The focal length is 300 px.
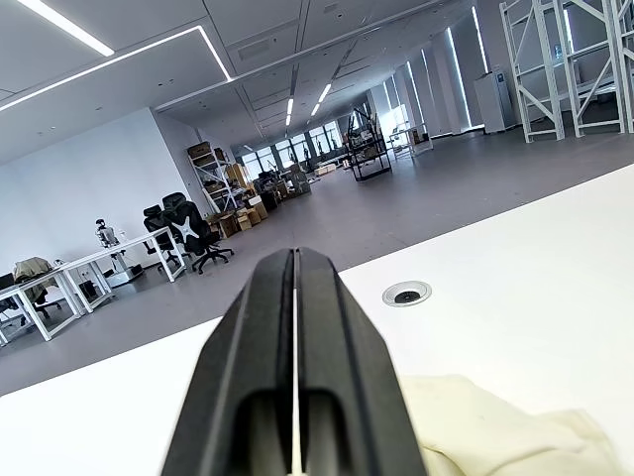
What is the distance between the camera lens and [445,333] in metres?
0.327

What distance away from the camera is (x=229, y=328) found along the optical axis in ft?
0.215

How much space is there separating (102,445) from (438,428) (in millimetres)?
377

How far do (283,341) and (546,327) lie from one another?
0.319 meters

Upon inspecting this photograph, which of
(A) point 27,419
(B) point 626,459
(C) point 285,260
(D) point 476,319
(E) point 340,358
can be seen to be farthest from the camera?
(A) point 27,419

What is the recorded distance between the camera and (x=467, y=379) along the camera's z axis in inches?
10.11

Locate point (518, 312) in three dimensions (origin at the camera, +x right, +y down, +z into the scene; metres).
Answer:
(0.215, 0.066, 0.318)

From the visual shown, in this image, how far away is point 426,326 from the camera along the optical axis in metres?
0.350

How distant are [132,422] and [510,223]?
674mm

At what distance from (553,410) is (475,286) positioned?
209 millimetres

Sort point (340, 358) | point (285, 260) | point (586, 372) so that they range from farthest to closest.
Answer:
point (586, 372)
point (285, 260)
point (340, 358)

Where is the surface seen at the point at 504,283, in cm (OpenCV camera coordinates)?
(24.1, 4.1, 38.2)

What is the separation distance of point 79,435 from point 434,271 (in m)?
0.546

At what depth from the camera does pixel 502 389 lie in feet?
0.773

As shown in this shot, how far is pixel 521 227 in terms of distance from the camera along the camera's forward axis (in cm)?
52.4

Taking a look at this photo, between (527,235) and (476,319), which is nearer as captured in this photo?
(476,319)

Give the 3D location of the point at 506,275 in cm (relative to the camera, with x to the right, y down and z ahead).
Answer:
(25.2, 3.3, 39.7)

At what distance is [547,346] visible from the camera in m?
0.261

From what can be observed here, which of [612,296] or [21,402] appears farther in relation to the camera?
[21,402]

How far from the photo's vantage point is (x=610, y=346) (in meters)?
0.237

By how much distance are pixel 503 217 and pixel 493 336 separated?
0.391m

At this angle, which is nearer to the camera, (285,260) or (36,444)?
(285,260)

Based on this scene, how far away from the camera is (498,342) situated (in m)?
0.287
